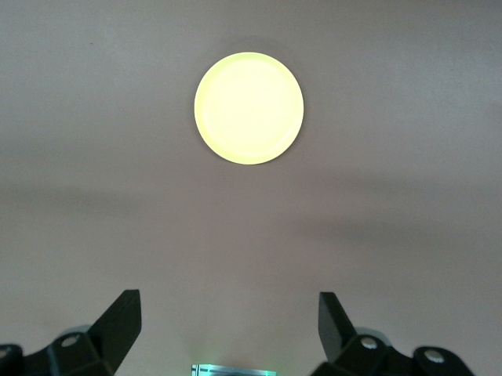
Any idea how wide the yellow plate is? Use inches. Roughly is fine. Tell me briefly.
Probably around 7 inches.
